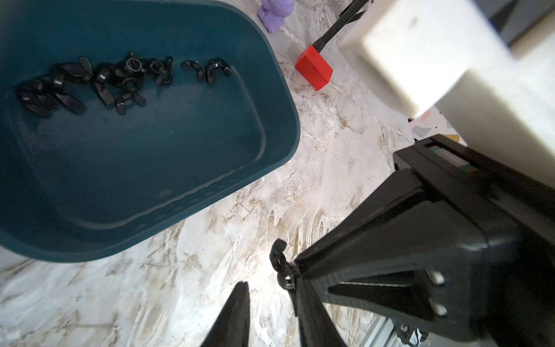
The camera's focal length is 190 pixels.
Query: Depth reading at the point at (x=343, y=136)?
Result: ~36.6 cm.
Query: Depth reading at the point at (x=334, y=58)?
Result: ~38.4 cm.
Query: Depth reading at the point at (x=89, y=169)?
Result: ~17.0 cm.
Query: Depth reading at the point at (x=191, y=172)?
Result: ~21.3 cm.
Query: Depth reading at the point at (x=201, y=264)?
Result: ~21.0 cm.
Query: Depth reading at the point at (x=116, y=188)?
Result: ~17.8 cm.
